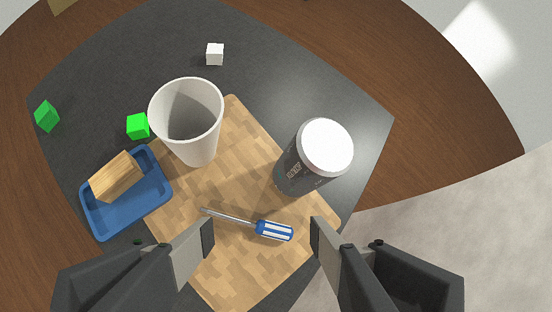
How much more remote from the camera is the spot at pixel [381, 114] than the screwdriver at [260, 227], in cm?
15cm
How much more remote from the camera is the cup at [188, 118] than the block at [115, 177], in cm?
5cm
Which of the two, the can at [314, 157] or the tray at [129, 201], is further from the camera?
the tray
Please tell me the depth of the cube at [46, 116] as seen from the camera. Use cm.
22cm
